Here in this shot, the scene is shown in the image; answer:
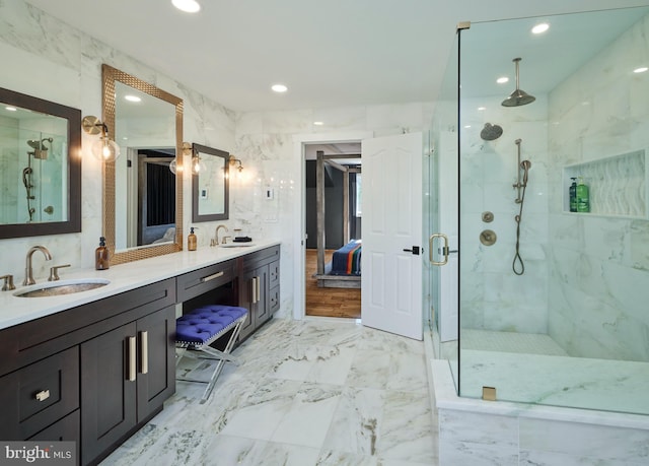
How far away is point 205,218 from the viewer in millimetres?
3564

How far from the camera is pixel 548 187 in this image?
8.09 feet

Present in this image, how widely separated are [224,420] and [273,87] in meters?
2.75

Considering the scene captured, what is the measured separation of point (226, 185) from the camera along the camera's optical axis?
397 centimetres

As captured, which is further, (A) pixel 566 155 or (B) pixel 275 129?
(B) pixel 275 129

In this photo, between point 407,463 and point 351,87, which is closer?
point 407,463

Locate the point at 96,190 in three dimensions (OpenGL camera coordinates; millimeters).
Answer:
(-1521, 285, -2338)

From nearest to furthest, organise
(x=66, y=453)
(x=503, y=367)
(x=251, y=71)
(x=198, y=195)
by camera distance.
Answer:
1. (x=66, y=453)
2. (x=503, y=367)
3. (x=251, y=71)
4. (x=198, y=195)

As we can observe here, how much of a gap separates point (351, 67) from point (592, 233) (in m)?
2.09

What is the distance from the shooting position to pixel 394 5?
6.42 feet

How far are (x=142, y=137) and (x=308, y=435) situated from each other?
241 cm

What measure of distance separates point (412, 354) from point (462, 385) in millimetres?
1511

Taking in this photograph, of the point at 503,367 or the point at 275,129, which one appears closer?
the point at 503,367

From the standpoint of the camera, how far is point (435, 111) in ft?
10.7

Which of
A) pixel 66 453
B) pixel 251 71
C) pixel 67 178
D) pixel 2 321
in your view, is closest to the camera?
pixel 2 321

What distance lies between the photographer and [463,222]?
1.96 meters

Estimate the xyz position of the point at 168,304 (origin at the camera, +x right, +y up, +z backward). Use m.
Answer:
(-0.95, -0.43, -2.14)

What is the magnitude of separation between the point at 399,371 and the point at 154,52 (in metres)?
3.01

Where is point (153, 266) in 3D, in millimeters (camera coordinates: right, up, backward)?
(-1169, -229, -2395)

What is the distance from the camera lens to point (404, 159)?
3504 mm

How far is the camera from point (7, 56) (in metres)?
1.80

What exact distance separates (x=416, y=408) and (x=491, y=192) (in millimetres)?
1547

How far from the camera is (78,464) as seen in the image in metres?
1.53
